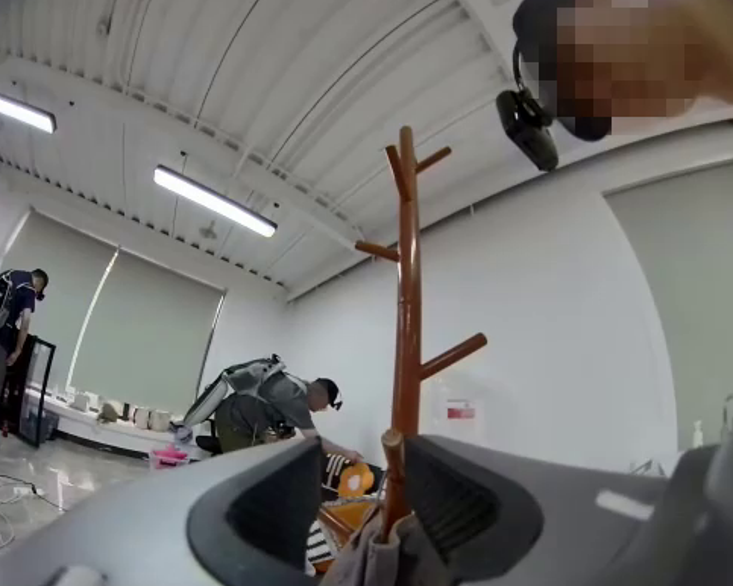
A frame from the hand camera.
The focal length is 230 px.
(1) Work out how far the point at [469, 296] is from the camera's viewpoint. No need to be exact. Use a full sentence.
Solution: The point at [469, 296] has a depth from the camera of 1.59 meters.
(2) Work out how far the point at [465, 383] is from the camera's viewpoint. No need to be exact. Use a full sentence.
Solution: The point at [465, 383] has a depth from the camera of 1.17 meters.
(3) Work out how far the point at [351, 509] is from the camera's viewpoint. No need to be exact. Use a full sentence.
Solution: The point at [351, 509] has a depth from the camera of 0.92 meters.
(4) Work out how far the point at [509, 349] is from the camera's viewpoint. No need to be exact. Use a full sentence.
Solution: The point at [509, 349] has a depth from the camera of 1.24 meters.
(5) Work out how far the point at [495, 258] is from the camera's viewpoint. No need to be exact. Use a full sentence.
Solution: The point at [495, 258] has a depth from the camera of 1.56 meters.
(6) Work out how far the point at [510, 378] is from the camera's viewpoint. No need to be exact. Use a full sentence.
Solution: The point at [510, 378] has a depth from the camera of 1.16 meters.
